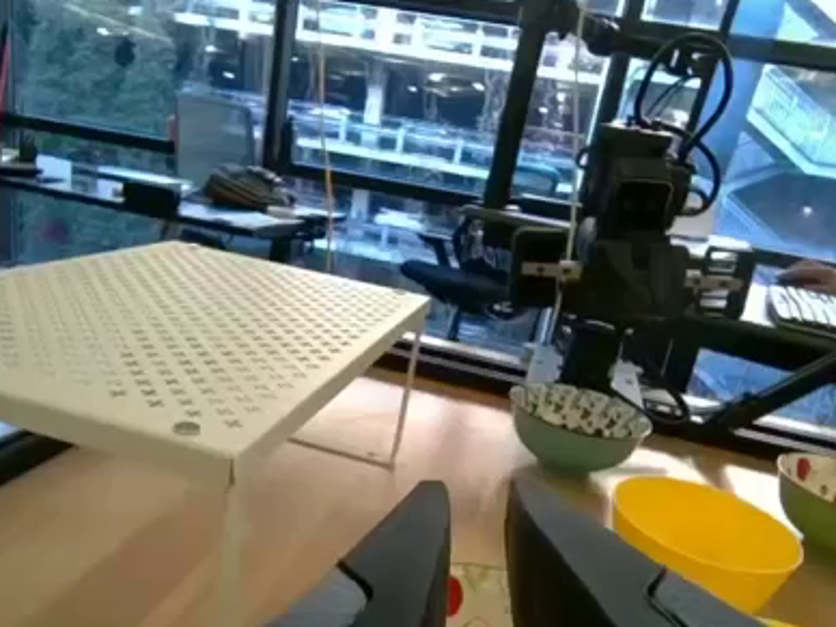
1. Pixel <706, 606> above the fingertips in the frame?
No.
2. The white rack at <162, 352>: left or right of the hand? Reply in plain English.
To grasp the white rack at <162, 352>, the jaws have to slide left.
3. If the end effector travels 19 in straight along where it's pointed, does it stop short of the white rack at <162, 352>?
no
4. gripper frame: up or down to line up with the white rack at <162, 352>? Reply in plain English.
In the gripper's frame, the vertical direction toward the white rack at <162, 352> is down.
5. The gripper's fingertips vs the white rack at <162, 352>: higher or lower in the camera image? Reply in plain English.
In the camera image, the gripper's fingertips appear lower than the white rack at <162, 352>.
